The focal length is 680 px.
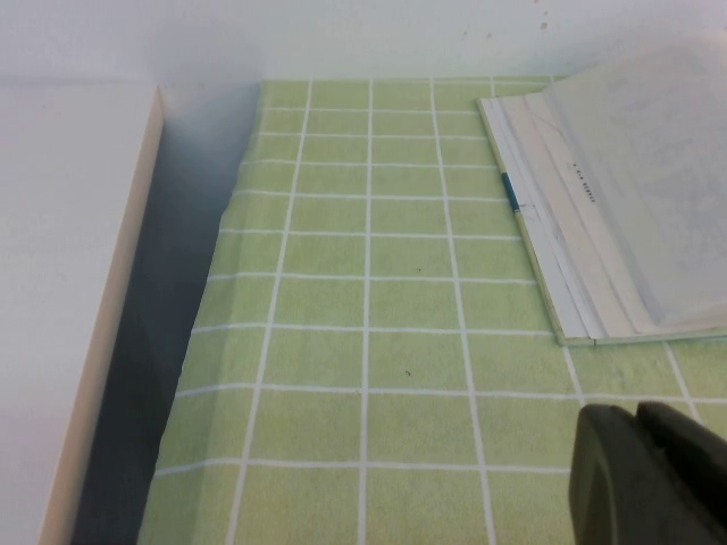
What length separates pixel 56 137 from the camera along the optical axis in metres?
0.506

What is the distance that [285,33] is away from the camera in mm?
554

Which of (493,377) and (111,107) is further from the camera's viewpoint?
(111,107)

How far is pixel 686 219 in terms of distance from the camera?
390 mm

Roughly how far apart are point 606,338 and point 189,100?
410 mm

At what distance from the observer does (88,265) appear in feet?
1.281

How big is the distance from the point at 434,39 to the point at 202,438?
398 mm

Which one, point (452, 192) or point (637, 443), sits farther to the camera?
point (452, 192)

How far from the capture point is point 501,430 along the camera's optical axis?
0.984ft

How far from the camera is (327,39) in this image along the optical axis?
559mm

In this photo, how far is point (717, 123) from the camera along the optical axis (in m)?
0.444

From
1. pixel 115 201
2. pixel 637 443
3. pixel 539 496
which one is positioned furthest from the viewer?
pixel 115 201

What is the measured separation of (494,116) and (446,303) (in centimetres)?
22.0

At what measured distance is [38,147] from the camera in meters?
0.495

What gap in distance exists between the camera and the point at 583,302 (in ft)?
1.182

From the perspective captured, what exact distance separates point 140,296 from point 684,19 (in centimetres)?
57.9

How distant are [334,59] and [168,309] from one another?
34.2 centimetres

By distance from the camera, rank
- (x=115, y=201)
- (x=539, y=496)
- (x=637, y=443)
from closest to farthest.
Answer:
1. (x=637, y=443)
2. (x=539, y=496)
3. (x=115, y=201)

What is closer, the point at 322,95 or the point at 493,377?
the point at 493,377

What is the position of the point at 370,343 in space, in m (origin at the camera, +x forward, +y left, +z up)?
(0.340, -0.005, -0.031)

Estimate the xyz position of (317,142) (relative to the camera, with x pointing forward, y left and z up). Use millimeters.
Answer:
(500, 31, 102)

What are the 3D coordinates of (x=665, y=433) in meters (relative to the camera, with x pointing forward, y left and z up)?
(0.098, -0.043, -0.021)

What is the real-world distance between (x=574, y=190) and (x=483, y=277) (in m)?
0.101
